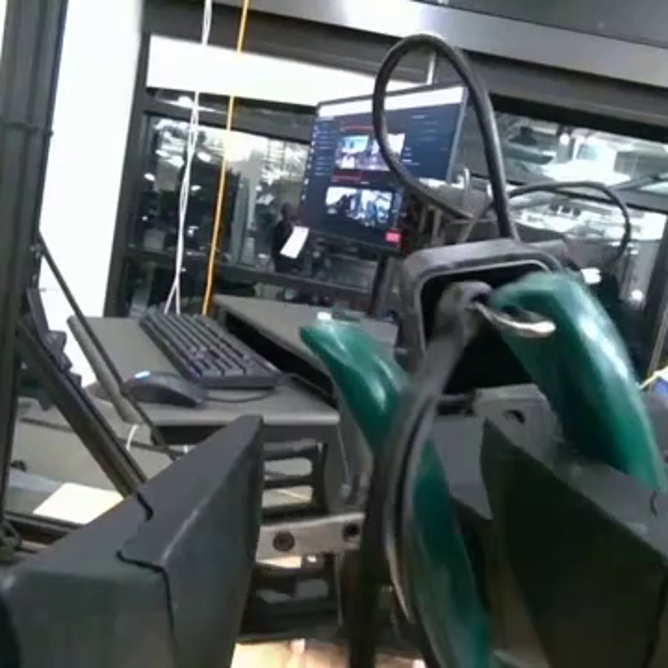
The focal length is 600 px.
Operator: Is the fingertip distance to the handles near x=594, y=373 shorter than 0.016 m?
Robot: No.
